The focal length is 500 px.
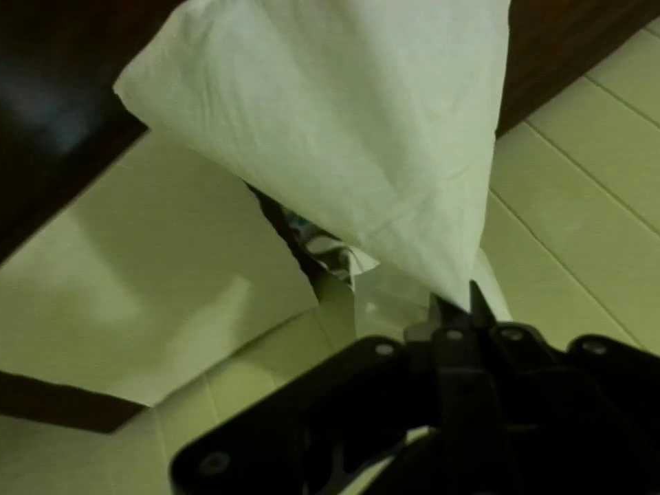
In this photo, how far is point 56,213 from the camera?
1.410ft

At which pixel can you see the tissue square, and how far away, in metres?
(350, 117), 0.152 metres

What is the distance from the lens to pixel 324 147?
155 millimetres

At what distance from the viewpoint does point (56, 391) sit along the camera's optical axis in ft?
1.862

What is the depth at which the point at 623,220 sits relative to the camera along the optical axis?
1.496 feet

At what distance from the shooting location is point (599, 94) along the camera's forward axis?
1.716ft

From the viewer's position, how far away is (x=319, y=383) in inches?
4.22

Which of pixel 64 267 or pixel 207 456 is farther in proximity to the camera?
pixel 64 267

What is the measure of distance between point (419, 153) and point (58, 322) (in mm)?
458

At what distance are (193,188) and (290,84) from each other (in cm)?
31.3

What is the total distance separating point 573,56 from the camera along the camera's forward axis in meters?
0.515

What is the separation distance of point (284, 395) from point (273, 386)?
0.506 metres

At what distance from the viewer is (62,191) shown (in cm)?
42.6

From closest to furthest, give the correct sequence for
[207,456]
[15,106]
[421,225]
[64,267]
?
[207,456]
[421,225]
[15,106]
[64,267]

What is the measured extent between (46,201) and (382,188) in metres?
0.367

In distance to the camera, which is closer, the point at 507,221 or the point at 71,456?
the point at 507,221

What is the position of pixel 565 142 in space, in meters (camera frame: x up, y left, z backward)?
(0.112, -0.250, -0.520)

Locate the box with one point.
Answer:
(330, 250)

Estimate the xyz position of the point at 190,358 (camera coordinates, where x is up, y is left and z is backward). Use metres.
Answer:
(-0.131, 0.164, -0.607)
